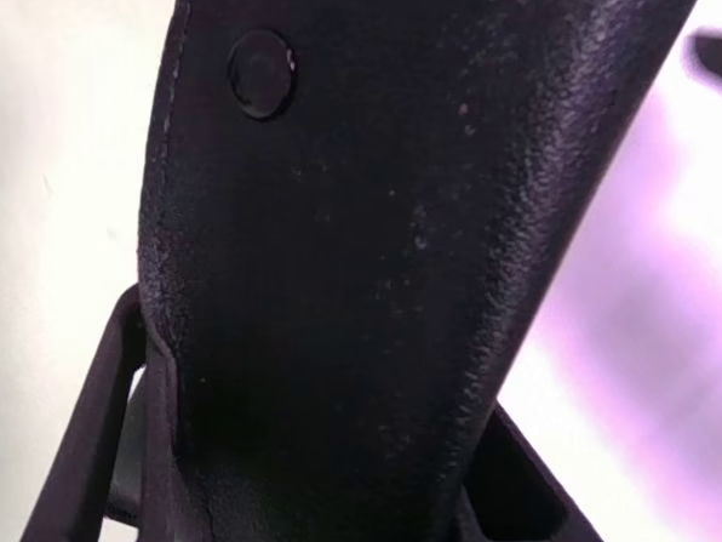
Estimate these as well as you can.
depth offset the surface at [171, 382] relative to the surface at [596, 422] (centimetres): -25.5
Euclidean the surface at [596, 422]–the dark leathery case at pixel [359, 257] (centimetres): 29.9
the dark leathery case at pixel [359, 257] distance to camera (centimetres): 8.0
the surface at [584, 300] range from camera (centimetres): 36.4
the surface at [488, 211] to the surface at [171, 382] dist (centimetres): 4.9
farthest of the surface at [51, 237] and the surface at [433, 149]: surface at [51, 237]
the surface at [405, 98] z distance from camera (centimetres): 7.4
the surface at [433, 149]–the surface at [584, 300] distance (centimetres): 30.5
